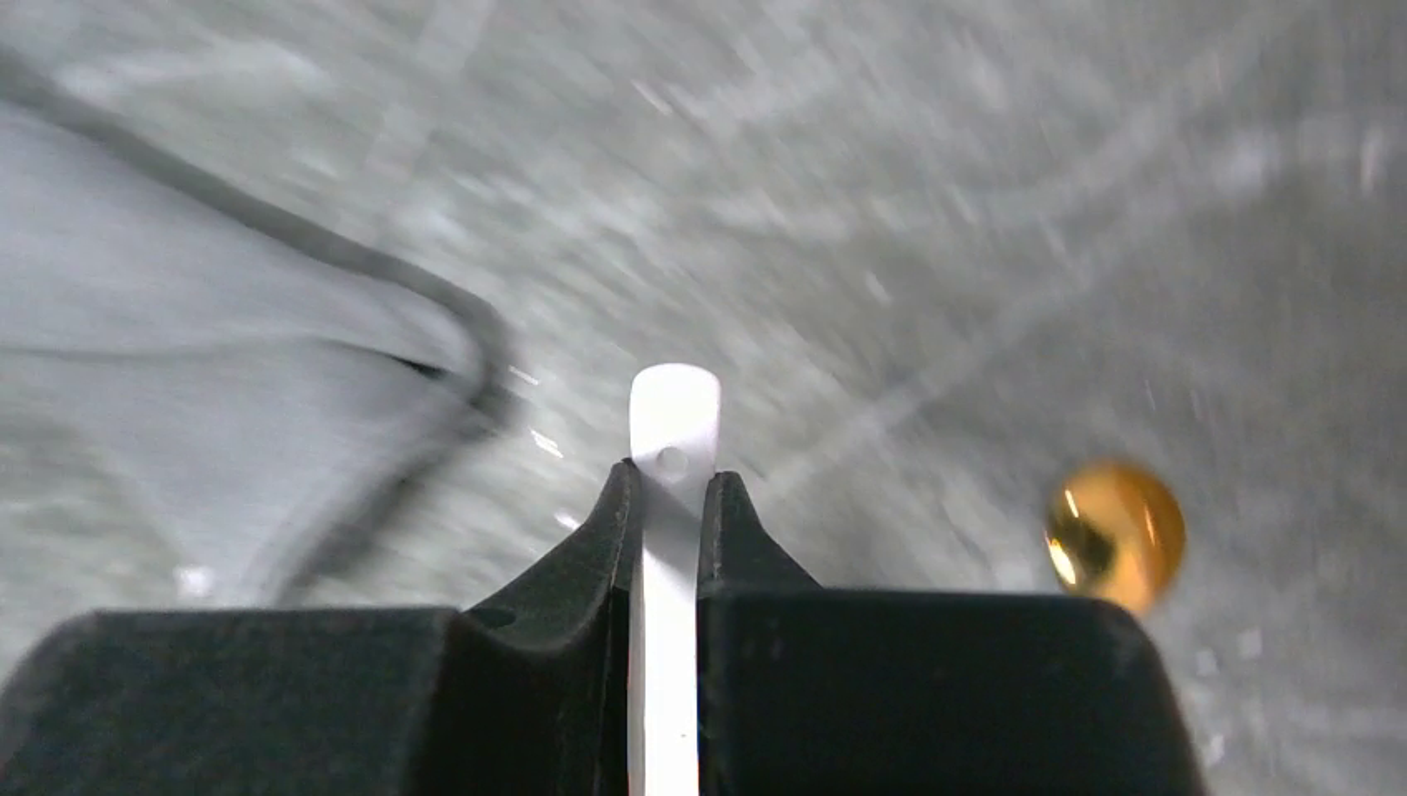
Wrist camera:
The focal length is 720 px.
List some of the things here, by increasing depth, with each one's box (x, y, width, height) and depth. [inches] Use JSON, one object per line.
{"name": "shiny gold round object", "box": [1045, 461, 140, 153], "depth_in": 8.8}
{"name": "gray cloth", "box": [0, 104, 484, 500], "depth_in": 9.3}

